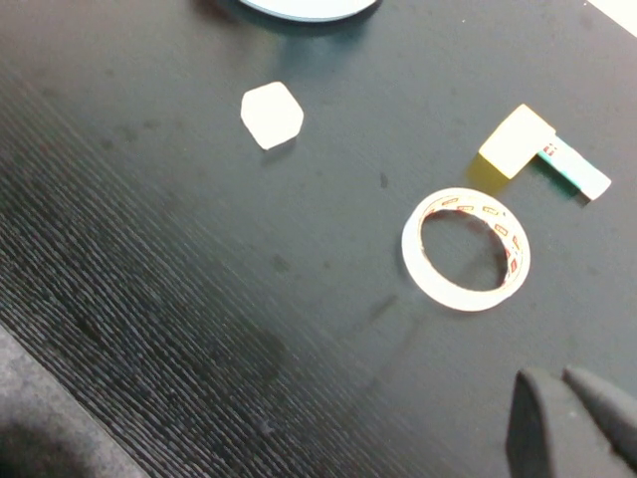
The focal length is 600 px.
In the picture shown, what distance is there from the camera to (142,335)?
1.310ft

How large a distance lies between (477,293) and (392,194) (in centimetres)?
10.6

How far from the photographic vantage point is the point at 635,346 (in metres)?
0.482

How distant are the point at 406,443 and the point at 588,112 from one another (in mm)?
373

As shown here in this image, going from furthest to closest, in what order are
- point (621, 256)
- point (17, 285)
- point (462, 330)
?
point (621, 256)
point (462, 330)
point (17, 285)

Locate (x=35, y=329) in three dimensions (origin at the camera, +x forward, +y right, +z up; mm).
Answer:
(387, -175, -53)

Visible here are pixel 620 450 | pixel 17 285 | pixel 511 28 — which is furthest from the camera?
pixel 511 28

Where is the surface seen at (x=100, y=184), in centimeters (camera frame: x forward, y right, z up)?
(43.9, -15.2, 4.5)

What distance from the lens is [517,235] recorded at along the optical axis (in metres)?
0.477

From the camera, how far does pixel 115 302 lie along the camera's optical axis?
40.5 cm

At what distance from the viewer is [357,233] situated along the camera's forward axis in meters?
0.468

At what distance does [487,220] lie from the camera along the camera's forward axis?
0.497 m

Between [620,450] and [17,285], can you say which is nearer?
[620,450]

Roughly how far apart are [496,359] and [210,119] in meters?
0.288

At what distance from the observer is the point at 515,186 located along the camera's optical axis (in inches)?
20.56

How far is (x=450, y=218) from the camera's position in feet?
1.615

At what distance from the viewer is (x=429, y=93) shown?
54.5 cm

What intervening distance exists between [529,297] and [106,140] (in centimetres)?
34.8

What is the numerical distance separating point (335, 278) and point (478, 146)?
0.190 metres

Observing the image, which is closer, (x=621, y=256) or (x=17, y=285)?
(x=17, y=285)

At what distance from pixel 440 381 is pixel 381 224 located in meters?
0.128

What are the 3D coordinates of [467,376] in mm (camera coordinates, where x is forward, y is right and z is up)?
(438, 114, -95)

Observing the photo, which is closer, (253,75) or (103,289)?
(103,289)
